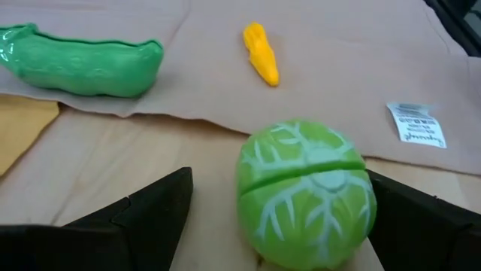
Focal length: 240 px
Input: Tell me how far the end effector's fingertips are from the light green toy cabbage at (x=306, y=199). [centimetres]
Output: 4.1
